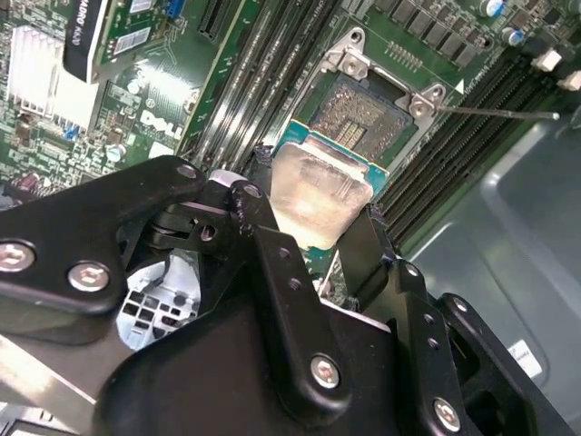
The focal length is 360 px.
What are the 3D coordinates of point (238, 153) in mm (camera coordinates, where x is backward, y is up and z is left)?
(-222, 38, 31)

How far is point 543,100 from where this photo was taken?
0.200 meters

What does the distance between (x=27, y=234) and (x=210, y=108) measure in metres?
0.149

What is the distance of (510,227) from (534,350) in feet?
0.224

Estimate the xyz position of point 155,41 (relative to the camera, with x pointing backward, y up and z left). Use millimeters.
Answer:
(-178, 87, 66)

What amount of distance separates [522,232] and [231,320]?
0.183 meters

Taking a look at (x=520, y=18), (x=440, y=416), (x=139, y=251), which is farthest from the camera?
(x=520, y=18)

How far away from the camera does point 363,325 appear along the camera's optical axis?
3.51 inches

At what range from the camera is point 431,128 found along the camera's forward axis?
0.698 feet

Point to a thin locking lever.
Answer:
(504,113)

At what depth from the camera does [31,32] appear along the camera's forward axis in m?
0.180

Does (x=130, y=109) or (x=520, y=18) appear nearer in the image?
(x=520, y=18)

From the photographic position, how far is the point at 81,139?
221 millimetres

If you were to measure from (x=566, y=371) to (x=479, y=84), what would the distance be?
146 millimetres

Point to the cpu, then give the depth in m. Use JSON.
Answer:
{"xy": [315, 193], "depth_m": 0.144}

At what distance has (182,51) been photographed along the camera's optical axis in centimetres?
19.1

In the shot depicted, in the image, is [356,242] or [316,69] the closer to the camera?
[356,242]

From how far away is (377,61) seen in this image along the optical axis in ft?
0.631

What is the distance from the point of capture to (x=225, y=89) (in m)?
0.199
